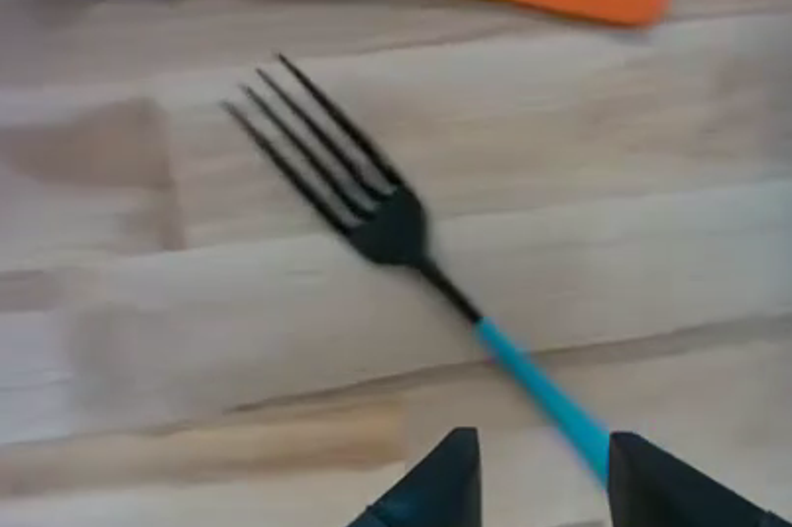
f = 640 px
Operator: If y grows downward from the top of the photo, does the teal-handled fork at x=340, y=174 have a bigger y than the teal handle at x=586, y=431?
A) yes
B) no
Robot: B
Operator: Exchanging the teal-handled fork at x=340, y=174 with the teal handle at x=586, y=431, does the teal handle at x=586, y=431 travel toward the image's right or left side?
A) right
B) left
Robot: B
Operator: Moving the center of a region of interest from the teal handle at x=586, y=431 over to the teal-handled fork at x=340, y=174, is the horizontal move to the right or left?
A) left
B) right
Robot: A
